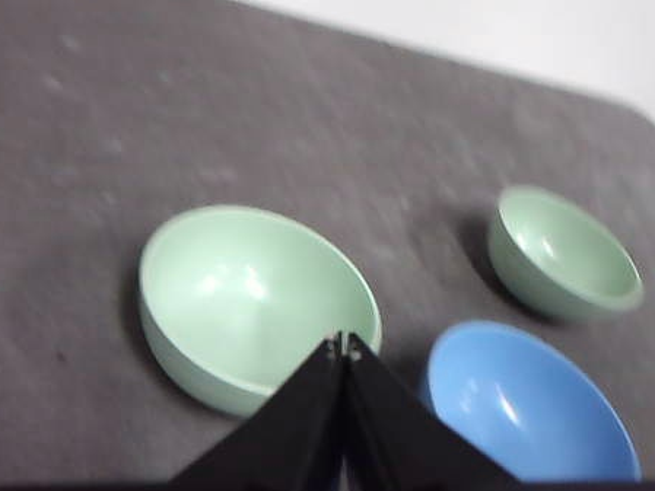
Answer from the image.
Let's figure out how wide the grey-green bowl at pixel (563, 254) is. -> 5.1 in
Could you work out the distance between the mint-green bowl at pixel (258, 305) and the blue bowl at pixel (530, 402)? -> 7.4 in
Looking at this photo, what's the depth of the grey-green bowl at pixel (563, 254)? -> 24.0 in
